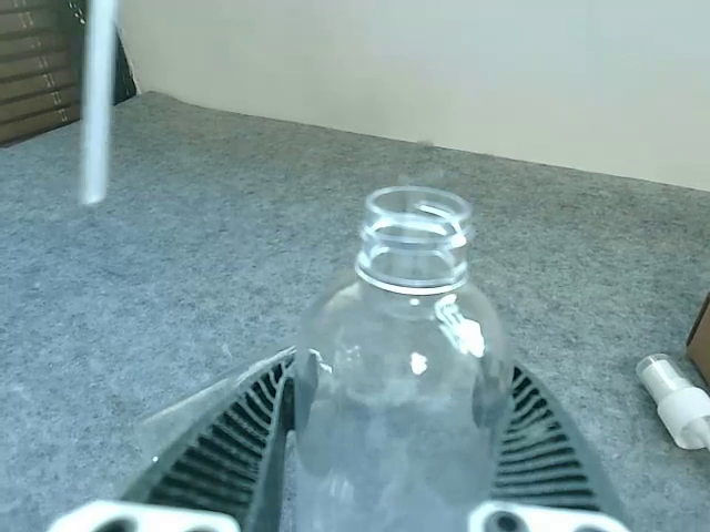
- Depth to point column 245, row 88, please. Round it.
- 0.58 metres.
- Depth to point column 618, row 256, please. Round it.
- 0.33 metres.
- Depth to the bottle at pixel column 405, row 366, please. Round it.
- 0.10 metres.
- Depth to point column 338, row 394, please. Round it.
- 0.11 metres.
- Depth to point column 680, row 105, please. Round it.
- 0.37 metres.
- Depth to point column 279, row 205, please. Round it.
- 0.42 metres.
